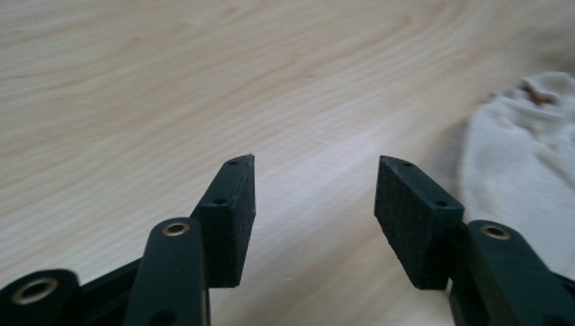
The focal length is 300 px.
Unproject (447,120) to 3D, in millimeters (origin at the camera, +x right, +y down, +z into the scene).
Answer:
(111, -29, 204)

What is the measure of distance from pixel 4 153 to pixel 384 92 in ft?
0.809

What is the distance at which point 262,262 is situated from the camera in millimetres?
143

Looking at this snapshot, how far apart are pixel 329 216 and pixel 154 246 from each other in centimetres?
11.0

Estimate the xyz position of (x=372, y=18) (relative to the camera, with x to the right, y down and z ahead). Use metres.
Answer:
(0.080, -0.136, 0.277)

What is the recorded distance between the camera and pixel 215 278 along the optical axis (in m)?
0.077

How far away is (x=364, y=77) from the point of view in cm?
22.7

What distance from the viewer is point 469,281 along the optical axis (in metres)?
0.065

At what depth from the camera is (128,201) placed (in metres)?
0.159

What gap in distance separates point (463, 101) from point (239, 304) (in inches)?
8.07

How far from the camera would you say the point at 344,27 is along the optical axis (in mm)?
266

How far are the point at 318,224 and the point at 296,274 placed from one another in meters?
0.029

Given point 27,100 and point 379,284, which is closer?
point 379,284

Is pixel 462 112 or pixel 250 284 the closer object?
pixel 250 284

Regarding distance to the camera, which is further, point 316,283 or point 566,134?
point 566,134

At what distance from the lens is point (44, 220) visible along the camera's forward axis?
150 millimetres

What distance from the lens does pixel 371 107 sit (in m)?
0.209
